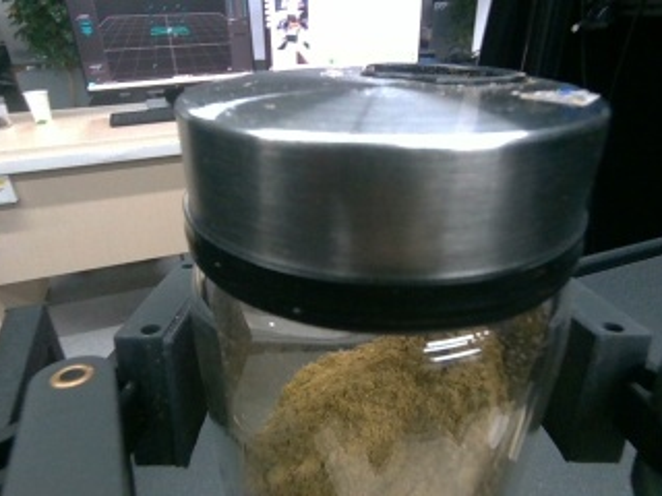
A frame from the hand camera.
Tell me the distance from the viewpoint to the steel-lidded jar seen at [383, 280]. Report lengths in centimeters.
5.4
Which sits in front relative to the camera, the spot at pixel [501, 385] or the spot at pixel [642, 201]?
spot at pixel [501, 385]
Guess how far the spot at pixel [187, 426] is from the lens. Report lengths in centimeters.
7.7
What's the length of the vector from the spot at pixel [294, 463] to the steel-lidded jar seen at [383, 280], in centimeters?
3.3
